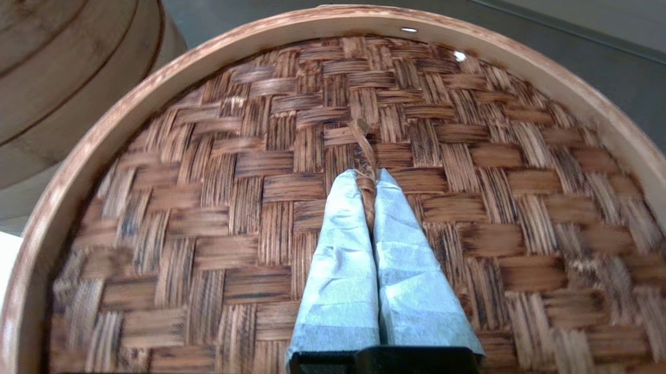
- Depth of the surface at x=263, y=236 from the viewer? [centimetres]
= 14.3
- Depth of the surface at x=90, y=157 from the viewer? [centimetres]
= 16.5
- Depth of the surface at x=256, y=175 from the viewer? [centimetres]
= 15.8
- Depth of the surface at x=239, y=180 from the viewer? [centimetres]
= 15.8
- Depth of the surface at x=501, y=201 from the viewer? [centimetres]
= 14.5
